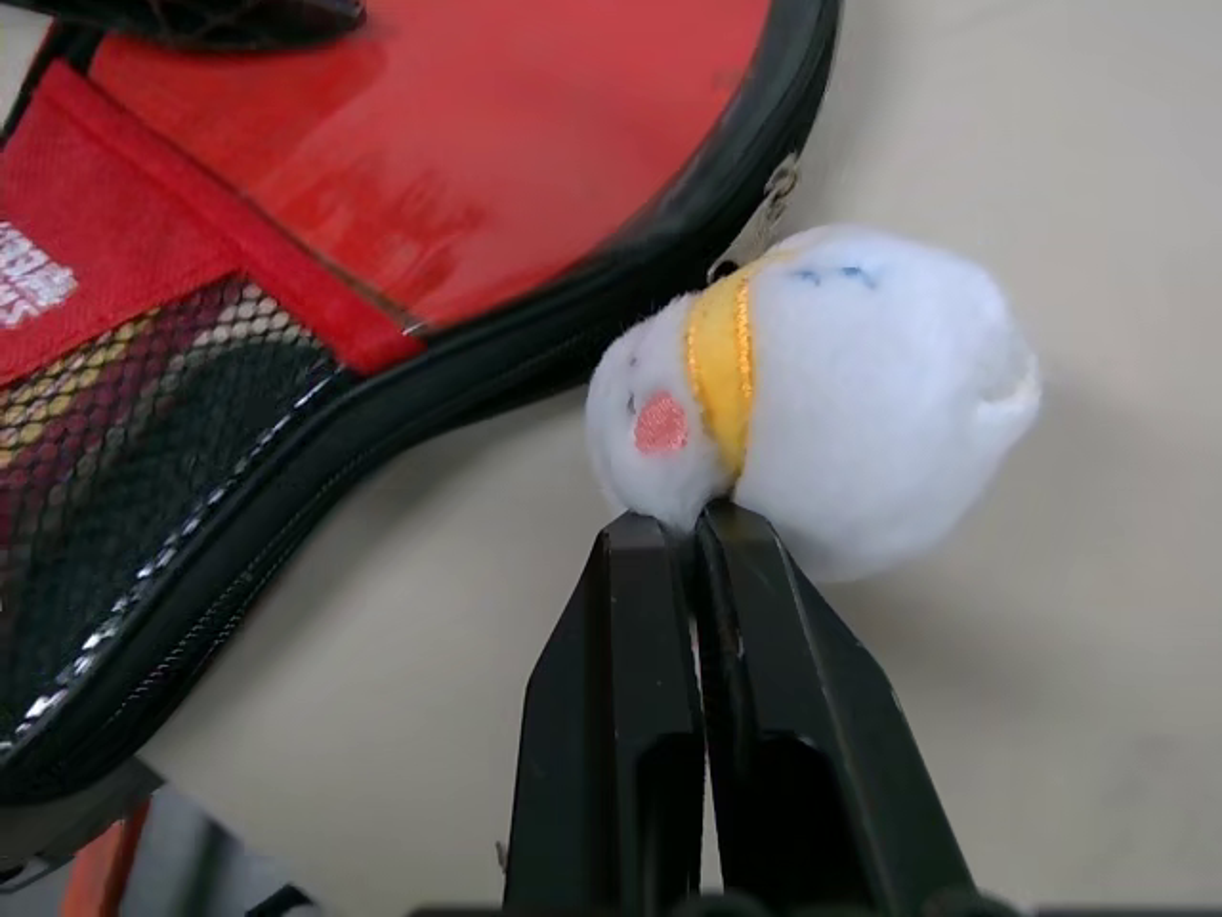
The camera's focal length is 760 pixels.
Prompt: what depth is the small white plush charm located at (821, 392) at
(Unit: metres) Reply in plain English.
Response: Seen from the camera, the small white plush charm located at (821, 392) lies at a depth of 0.085 m.

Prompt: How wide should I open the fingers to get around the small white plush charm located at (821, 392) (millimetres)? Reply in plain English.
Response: Width-wise, the small white plush charm located at (821, 392) comes in at 52 mm.

